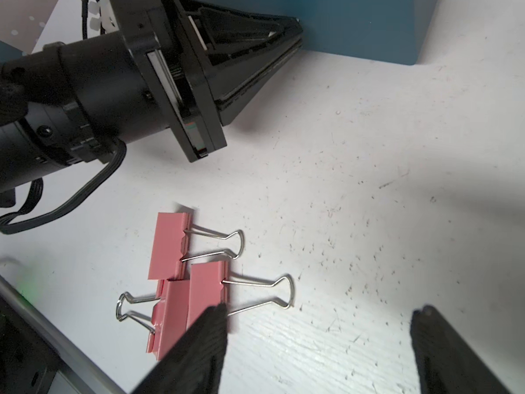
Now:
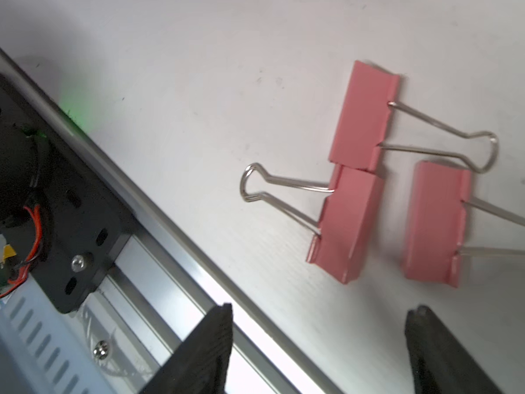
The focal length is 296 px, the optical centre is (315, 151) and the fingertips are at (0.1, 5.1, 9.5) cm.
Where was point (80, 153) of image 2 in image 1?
[27, 319]
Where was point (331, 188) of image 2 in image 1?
[158, 297]
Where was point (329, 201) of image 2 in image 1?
[157, 306]
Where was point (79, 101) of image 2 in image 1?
[29, 282]
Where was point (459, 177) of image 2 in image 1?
[217, 266]
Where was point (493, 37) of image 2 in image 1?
[236, 171]
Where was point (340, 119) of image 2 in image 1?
[152, 250]
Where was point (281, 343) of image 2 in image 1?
out of view
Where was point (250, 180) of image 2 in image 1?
[122, 305]
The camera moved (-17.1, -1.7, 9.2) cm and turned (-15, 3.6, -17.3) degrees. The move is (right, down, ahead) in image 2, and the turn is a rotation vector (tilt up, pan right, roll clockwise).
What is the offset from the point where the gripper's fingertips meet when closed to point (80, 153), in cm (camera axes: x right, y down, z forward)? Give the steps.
Match in image 1: (27, 319)
Lens distortion: small
Corrected for the turn = (27, 319) rotated by (15, -3.6, 17.3) degrees = (-15, 145)
Shift in x = -15 − 80 = -95 px
Pixels from centre = -15 − 315 = -330 px
Depth = (focal length × move right − pixels from centre × move ahead) / shift = (296 × (-17.1) − (-330) × 9.2) / (-95) = (-5061.6 − (-3036)) / (-95) = -2025.6 / (-95) = 21.3 cm
Right of the camera = (x − centre x) × depth / focal length = (80 − 315) × 21.3 / 296 = -16.9 cm
Down from the camera = (y − centre y) × depth / focal length = (153 − 151) × 21.3 / 296 = 0.1 cm
Offset = (right, down, depth) − fingertips = (-16.9, 0.1, 21.3) − (0.1, 5.1, 9.5) = (-17.0, -5.0, 11.8) cm
Would the fingertips close on that exact spot? no
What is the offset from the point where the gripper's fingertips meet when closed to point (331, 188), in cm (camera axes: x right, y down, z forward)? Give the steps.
Match in image 1: (158, 297)
Lens distortion: small
Corrected for the turn = (158, 297) rotated by (15, -3.6, 17.3) degrees = (121, 162)
Shift in x = 121 − 331 = -210 px
Pixels from centre = 121 − 315 = -194 px
Depth = (focal length × move right − pixels from centre × move ahead) / shift = (296 × (-17.1) − (-194) × 9.2) / (-210) = (-5061.6 − (-1784.8)) / (-210) = -3276.8 / (-210) = 15.6 cm
Right of the camera ≈ 0.8 cm
Down from the camera ≈ 1.8 cm
Offset = (right, down, depth) − fingertips = (0.8, 1.8, 15.6) − (0.1, 5.1, 9.5) = (0.7, -3.3, 6.1) cm
Would the fingertips close on that exact spot? no
